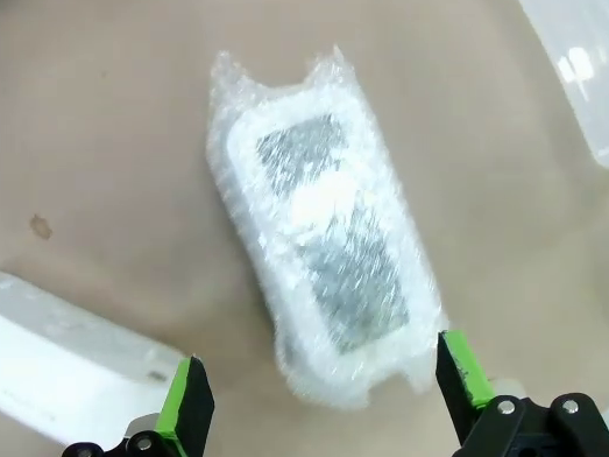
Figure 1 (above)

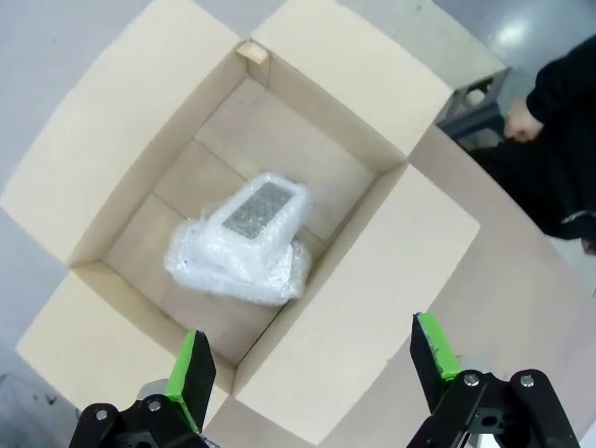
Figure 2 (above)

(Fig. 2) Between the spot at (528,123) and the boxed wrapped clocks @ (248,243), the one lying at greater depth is the spot at (528,123).
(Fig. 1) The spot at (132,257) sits 8.9 inches from the camera.
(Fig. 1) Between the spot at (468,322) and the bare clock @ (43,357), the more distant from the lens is the spot at (468,322).
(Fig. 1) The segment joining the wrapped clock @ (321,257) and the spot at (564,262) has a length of 8.2 inches.
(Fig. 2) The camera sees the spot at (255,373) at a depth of 15.4 inches.
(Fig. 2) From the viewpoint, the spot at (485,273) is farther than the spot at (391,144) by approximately 4.5 inches.
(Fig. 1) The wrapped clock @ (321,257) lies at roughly 7.5 inches from the camera.
